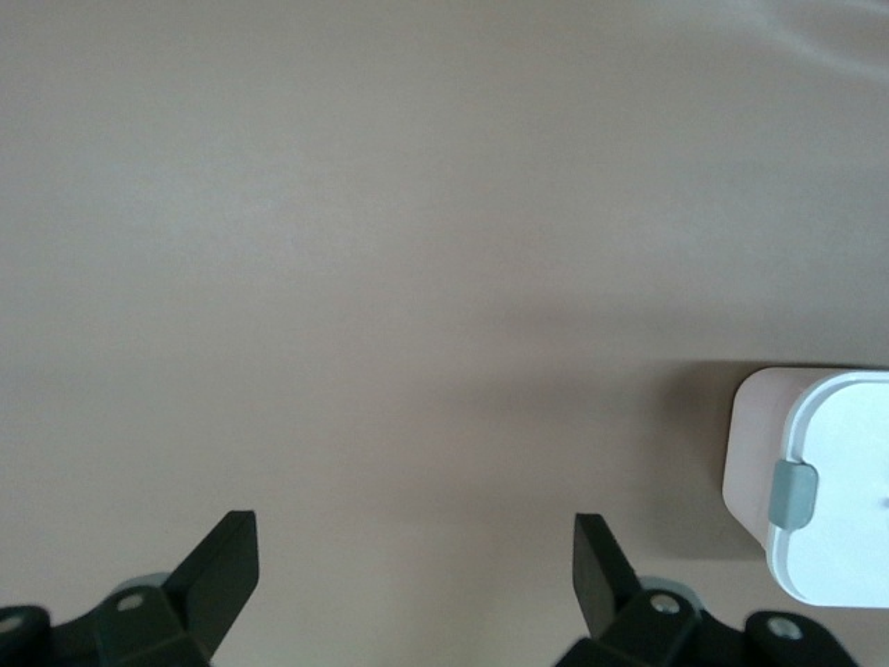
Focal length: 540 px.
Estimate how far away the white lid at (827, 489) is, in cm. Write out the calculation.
True size: about 22.6 cm
Opposite edges: (827, 378), (827, 605)
Apparent size = 605 - 378 = 227 px
Distance from the camera = focal length * true size / apparent size = 540 * 22.6 / 227 = 53.8 cm
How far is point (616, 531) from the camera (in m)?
0.654
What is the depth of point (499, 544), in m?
0.648
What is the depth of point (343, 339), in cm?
60.3
